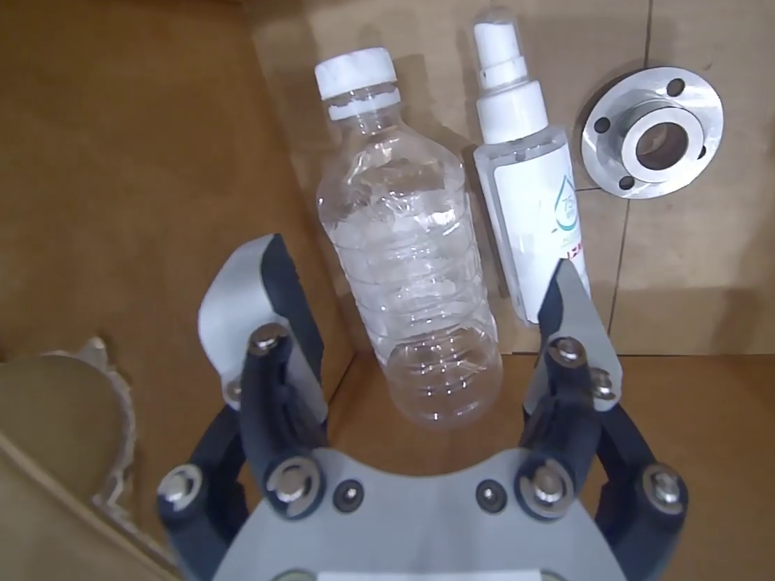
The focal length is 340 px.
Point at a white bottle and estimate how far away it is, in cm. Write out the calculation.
Position in the image: (523, 164)
Opposite edges: (479, 174), (569, 151)
Span in pixels = sqrt((569 - 479)^2 + (174 - 151)^2) = 93 px
Actual span: about 3.8 cm
Depth = focal length * actual span / span in pixels = 340 * 3.8 / 93 = 13.9 cm
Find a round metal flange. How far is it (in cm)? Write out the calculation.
Position in the image: (650, 133)
Opposite edges: (638, 72), (666, 193)
Span in pixels = sqrt((666 - 638)^2 + (193 - 72)^2) = 124 px
Actual span: about 5.4 cm
Depth = focal length * actual span / span in pixels = 340 * 5.4 / 124 = 14.8 cm
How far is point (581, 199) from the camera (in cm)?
17.1
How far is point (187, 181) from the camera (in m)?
0.136
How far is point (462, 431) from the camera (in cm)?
18.5
